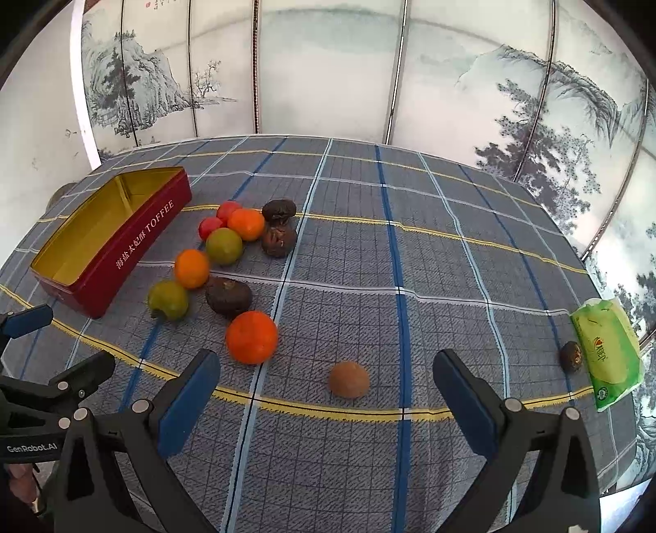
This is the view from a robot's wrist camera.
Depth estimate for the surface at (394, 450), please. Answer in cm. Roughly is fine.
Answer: 13 cm.
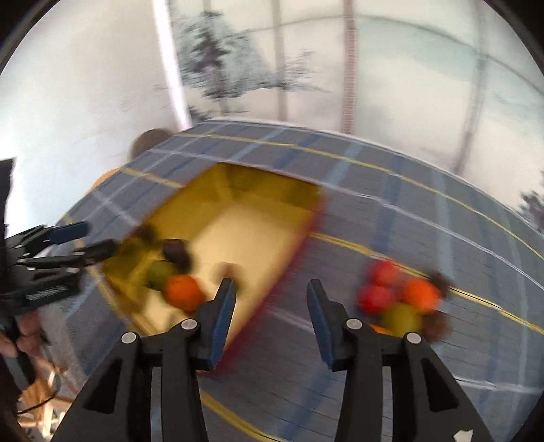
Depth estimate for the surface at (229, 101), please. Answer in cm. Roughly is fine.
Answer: 122 cm.
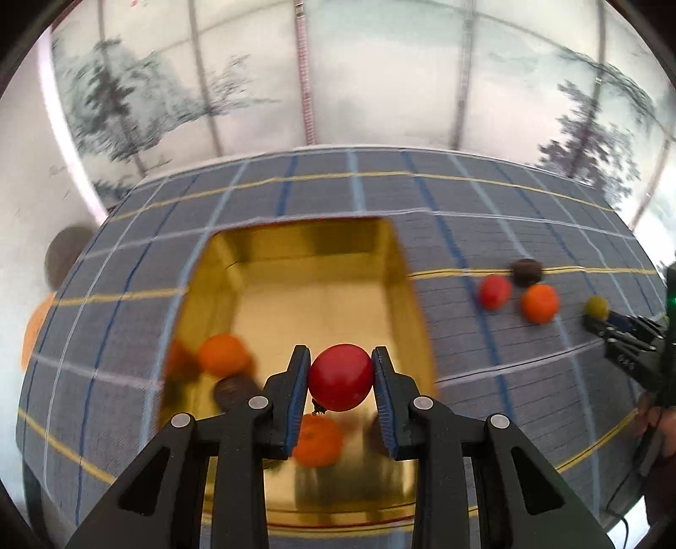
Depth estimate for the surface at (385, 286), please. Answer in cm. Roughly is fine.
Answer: 24 cm.
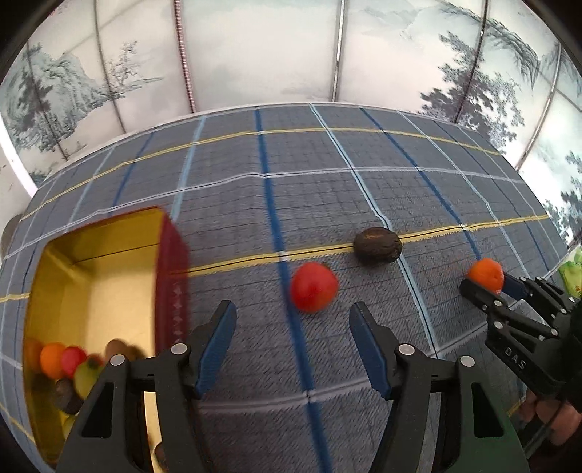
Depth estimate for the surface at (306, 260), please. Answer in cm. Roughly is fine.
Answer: 18 cm.
